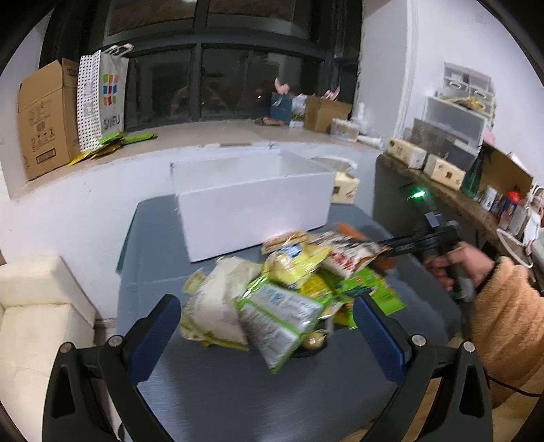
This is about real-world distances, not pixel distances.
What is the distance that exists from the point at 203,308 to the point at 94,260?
64.1 centimetres

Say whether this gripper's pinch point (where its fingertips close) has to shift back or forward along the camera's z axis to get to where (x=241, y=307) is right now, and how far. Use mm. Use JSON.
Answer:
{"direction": "forward", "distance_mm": 104}

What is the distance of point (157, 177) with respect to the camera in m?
0.483

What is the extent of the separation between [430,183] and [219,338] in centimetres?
73.0

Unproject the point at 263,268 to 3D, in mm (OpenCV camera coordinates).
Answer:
(-7, 49, 303)

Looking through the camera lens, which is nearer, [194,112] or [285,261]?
[285,261]

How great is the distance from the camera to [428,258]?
0.831 ft

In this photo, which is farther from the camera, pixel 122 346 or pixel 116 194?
pixel 116 194

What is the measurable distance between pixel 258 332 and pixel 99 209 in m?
0.571

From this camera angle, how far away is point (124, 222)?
50.9cm

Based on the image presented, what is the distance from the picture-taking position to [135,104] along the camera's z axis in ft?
2.372

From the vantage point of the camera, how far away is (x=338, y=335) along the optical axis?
253 millimetres

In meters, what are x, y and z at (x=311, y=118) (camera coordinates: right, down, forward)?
(0.183, -0.502, 0.783)

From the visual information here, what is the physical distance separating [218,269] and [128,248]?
0.804 ft

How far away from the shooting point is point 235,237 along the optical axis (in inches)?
13.76

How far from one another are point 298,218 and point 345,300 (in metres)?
0.199

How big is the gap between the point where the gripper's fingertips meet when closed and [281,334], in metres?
0.058

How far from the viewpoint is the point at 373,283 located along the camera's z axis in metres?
0.256

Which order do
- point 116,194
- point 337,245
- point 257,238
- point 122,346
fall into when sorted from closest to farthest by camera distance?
point 122,346 < point 337,245 < point 257,238 < point 116,194

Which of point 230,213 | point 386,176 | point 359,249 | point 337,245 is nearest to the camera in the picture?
point 359,249

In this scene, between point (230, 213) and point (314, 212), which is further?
point (314, 212)

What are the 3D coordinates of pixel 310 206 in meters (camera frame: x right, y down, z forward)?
(0.080, -0.055, 0.393)

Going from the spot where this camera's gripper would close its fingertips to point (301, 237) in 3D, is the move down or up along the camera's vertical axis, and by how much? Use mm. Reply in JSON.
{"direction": "up", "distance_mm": 31}

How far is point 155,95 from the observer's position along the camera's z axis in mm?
740

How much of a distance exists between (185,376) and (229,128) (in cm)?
78.6

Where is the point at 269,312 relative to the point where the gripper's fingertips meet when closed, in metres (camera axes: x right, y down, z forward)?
(0.001, 0.040, 0.062)

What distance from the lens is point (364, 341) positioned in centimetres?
24.3
